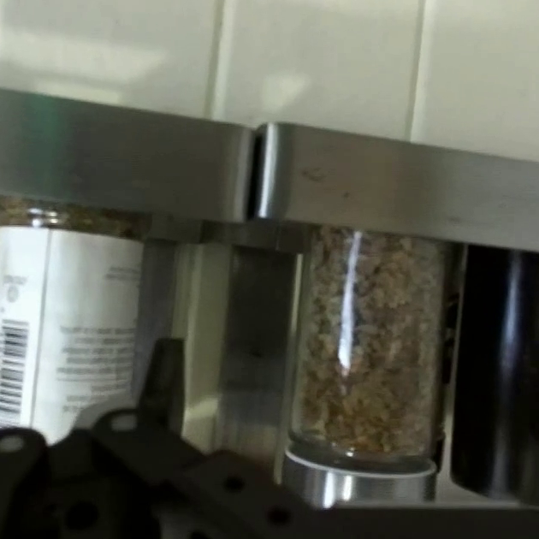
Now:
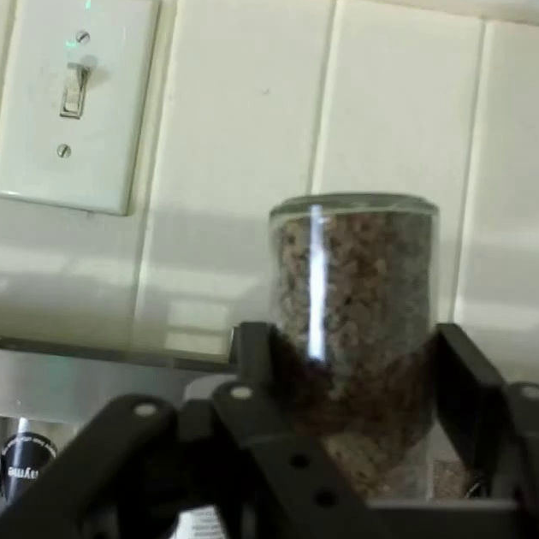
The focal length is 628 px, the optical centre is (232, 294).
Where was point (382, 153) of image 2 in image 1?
out of view
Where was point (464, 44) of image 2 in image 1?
out of view
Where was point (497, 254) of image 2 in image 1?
[466, 37]
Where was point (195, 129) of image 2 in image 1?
out of view
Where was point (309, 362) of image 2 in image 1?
moved
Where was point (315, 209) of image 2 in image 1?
moved
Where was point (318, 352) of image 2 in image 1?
moved
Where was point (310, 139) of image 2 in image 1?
out of view
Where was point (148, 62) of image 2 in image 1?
out of view
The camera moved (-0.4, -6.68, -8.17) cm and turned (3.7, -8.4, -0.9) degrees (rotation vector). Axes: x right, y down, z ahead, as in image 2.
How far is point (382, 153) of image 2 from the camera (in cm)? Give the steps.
Same point in image 1: out of view, so can't triangulate
Estimated depth ~ 33.0 cm
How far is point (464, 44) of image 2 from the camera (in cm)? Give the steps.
Same point in image 1: out of view, so can't triangulate
Estimated depth ~ 33.4 cm
